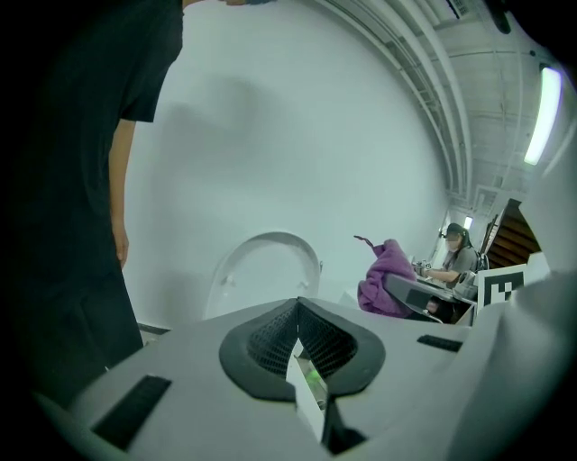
Q: From the camera, how far is the spot at x=398, y=313? Report lengths in cm.
A: Approximately 15.0 centimeters.
Q: Locate the lid and estimate the distance from the camera (cm).
A: x=267, y=270, 41.4 centimeters
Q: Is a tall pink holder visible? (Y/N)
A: N.
Q: Point to any cloth, then give the depth in cm.
A: x=380, y=298, 16.3 centimeters
